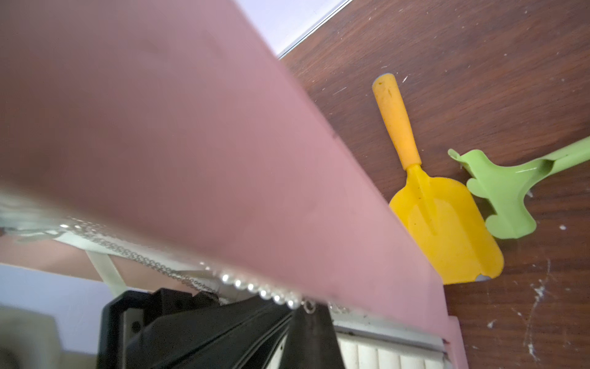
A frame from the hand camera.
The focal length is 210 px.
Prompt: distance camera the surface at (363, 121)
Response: 27.1 centimeters.

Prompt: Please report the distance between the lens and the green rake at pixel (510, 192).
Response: 15.9 centimeters.

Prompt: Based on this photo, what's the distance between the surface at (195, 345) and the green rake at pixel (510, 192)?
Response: 23.3 centimeters.

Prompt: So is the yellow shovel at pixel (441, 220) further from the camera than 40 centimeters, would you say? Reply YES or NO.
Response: NO.

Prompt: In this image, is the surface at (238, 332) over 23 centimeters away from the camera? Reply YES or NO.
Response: NO.

